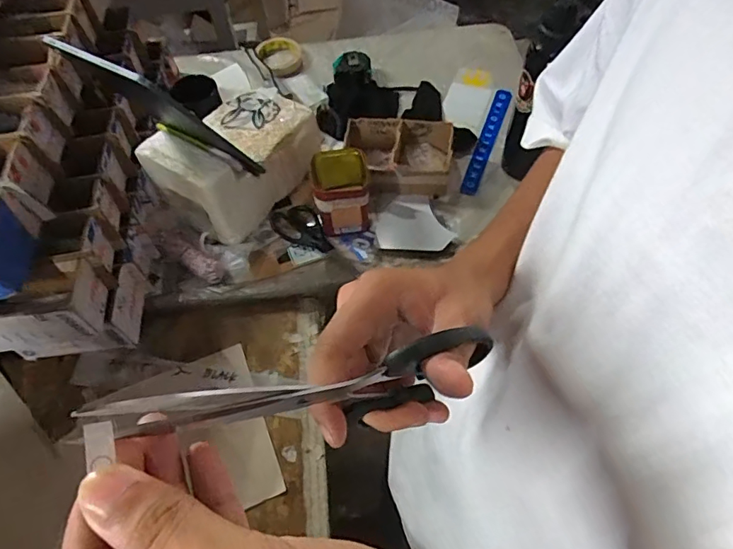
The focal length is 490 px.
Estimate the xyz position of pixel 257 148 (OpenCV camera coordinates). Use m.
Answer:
(-0.160, -0.183, 0.718)

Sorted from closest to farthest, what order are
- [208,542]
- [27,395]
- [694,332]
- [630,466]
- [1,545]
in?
[208,542]
[694,332]
[630,466]
[1,545]
[27,395]

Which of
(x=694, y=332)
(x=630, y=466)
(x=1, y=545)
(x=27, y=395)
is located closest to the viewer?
(x=694, y=332)

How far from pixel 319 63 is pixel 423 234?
1.569ft

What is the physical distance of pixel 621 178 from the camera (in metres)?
0.226

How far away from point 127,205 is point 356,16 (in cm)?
66.4

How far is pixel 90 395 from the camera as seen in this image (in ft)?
2.216

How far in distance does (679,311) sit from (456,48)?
94.4cm

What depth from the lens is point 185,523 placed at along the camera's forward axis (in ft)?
0.447

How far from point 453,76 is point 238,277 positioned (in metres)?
0.588

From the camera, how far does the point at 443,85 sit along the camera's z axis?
0.959 meters

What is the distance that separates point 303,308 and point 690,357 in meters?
0.582

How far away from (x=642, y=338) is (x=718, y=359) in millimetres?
32

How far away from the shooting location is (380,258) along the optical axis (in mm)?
737

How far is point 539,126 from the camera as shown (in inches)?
16.32

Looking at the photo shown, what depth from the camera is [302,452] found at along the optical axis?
2.094 ft

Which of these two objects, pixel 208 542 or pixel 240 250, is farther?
pixel 240 250

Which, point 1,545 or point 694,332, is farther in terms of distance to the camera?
point 1,545

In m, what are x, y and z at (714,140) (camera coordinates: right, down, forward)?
(0.133, -0.051, 0.187)

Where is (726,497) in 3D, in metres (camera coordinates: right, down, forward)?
(0.138, 0.085, 0.188)

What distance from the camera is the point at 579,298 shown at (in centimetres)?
24.7

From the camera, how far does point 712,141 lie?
188mm

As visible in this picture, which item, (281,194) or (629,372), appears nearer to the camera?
(629,372)
